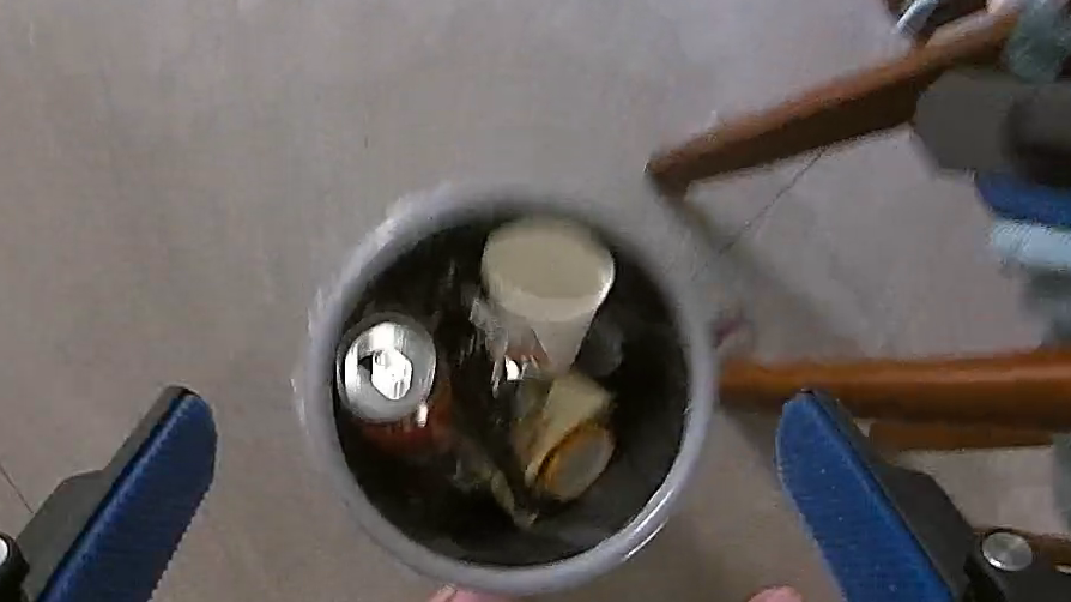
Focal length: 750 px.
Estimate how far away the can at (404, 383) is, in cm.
39.2
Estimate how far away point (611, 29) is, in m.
0.713
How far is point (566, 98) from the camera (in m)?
0.689
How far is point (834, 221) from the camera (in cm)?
72.4
